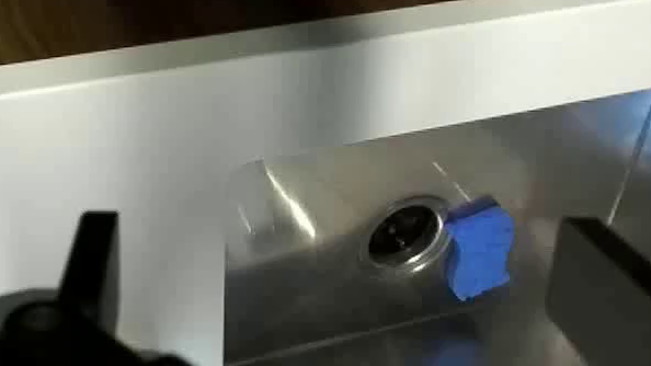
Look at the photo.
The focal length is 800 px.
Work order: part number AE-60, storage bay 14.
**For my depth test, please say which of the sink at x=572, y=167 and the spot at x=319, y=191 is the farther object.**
sink at x=572, y=167

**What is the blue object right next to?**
The sink drain

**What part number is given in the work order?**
The part number is AE-60.

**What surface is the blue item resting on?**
The bottom of a metal sink

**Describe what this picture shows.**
A blue sponge-like object lies beside the drain of a metal sink, with dark gripper fingers visible at the edges of the view.

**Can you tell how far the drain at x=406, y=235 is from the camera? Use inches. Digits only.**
38

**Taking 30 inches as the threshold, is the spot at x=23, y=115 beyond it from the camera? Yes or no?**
No

